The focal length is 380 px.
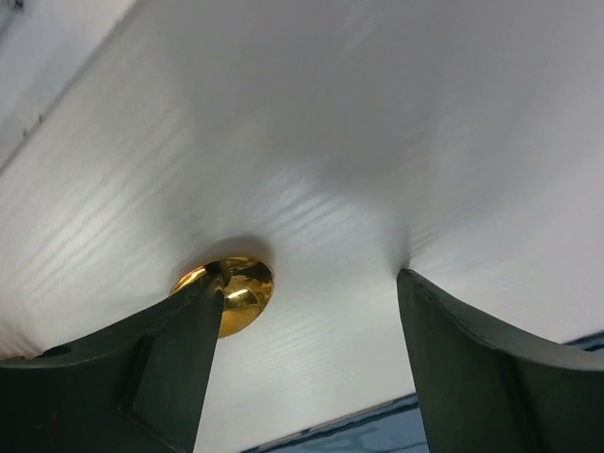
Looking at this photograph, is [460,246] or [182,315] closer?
[182,315]

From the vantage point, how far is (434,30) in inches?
3.67

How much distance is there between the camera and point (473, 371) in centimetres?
7.7

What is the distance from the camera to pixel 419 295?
0.117 m

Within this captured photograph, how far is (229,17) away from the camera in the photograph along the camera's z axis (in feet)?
0.304

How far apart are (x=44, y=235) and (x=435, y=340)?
0.140 m

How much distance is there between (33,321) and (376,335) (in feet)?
0.524

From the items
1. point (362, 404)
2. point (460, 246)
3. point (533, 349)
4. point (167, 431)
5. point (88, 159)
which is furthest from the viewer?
point (362, 404)

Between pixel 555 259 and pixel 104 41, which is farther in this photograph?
pixel 555 259

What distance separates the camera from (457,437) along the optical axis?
0.286 ft

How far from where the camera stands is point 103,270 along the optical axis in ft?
0.497

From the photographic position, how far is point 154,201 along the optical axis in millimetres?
129

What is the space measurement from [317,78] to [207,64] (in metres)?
0.029

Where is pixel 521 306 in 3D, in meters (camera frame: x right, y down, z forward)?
(0.095, 0.035, 0.161)

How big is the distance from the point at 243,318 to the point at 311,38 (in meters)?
0.107

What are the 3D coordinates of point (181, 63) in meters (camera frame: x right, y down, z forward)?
(-0.032, -0.043, 0.100)

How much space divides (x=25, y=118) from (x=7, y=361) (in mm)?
92

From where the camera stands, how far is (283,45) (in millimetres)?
97

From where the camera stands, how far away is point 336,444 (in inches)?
10.22

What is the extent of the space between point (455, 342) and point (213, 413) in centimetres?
19.6

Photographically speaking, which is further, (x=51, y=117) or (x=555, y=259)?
(x=555, y=259)

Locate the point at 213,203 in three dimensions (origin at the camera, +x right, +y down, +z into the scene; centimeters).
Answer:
(-3.0, -0.8, 12.9)

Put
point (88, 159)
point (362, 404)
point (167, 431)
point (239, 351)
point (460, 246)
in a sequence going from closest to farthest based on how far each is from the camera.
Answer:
point (167, 431) < point (88, 159) < point (460, 246) < point (239, 351) < point (362, 404)
